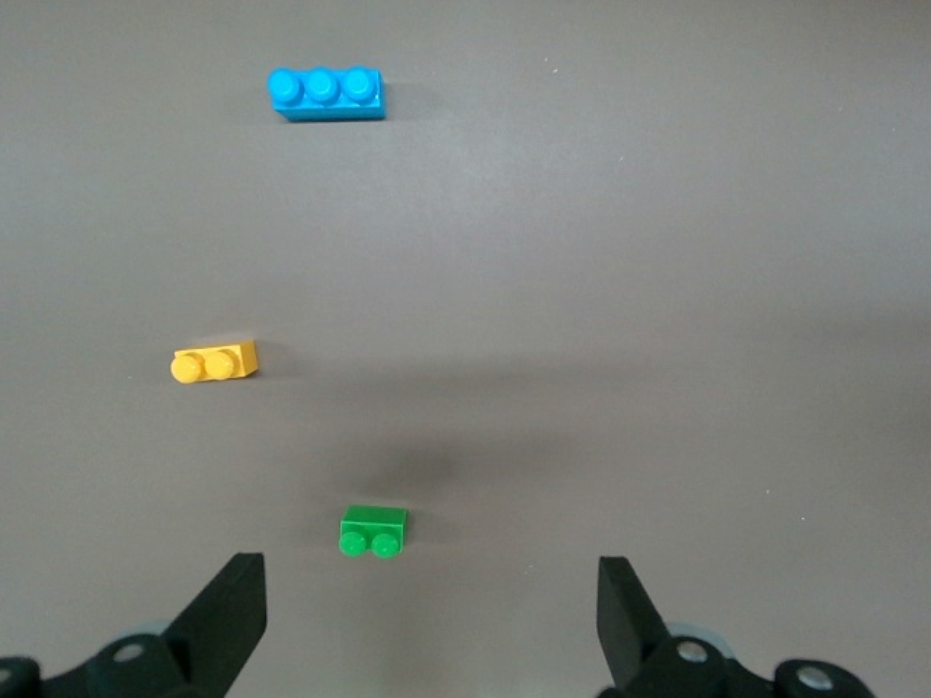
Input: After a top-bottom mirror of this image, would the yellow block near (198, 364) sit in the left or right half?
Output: left
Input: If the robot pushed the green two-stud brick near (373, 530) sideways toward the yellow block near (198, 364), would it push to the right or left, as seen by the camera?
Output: left
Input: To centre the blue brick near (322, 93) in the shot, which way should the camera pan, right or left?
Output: left
